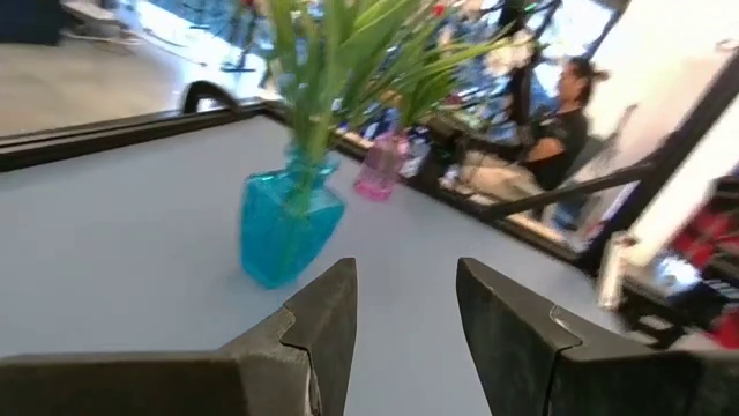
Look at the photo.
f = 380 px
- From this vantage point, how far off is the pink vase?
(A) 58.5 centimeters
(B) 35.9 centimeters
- (A)
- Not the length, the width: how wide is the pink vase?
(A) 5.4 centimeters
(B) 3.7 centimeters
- (A)
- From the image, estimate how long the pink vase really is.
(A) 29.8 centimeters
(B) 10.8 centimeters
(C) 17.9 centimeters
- (B)
